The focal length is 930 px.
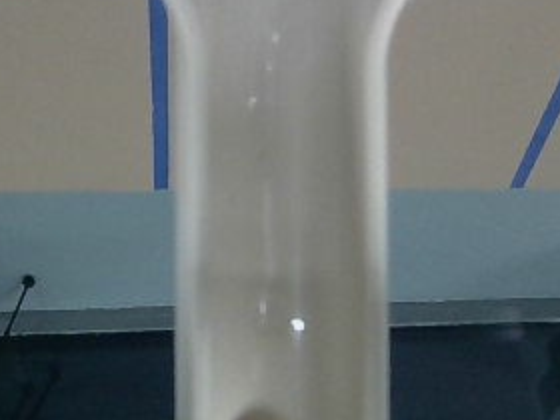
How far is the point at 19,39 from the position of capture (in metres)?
0.482

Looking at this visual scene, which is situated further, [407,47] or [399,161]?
[399,161]

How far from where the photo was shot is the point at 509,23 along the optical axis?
0.533 m

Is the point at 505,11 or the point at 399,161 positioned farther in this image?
the point at 399,161

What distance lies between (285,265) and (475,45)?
0.416 m

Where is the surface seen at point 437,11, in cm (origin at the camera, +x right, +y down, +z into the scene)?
(8.3, -10.6, 51.8)

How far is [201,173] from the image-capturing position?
0.151 metres

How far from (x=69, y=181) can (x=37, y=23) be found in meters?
0.119

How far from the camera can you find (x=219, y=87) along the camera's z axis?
0.154m

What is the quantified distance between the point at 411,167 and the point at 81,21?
0.774 ft

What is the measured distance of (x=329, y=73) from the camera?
0.156m

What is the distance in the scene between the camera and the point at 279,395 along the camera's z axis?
14.4 centimetres

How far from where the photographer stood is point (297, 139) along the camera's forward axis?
0.153 metres

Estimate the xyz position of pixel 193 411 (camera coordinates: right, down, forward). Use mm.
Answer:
(-14, 32, 143)

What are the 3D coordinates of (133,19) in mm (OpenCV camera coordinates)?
(-76, -98, 482)

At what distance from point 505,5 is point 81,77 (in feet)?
0.765

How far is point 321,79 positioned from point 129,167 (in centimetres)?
41.9

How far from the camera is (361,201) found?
15.1 centimetres

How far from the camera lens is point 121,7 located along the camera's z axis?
476mm
